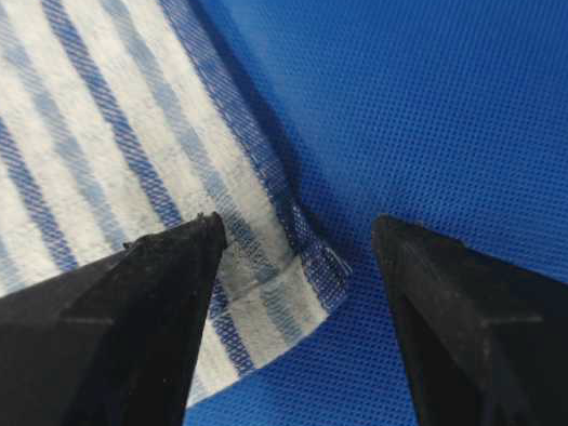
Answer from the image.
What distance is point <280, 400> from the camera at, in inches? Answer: It's about 6.7 inches away.
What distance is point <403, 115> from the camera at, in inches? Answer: It's about 6.9 inches away.
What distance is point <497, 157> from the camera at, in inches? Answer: It's about 6.8 inches away.
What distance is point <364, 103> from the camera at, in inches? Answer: It's about 6.9 inches away.
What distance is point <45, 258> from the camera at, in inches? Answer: It's about 6.9 inches away.
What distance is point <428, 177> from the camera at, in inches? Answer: It's about 6.8 inches away.
